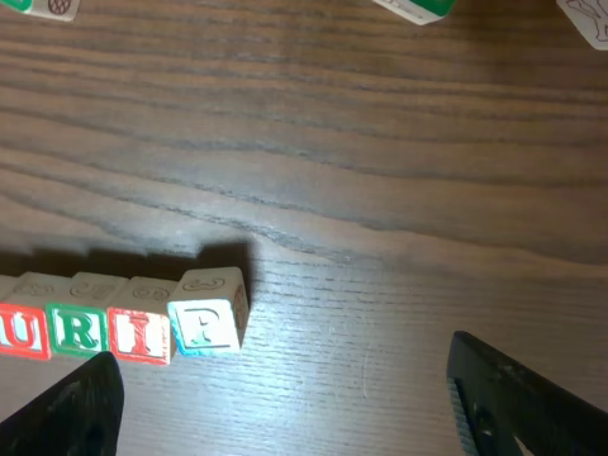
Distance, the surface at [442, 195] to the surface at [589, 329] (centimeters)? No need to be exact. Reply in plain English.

It's about 10 cm.

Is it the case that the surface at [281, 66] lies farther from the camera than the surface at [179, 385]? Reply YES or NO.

NO

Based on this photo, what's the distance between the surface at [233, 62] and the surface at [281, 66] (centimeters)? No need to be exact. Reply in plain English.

I'd say 2 cm.

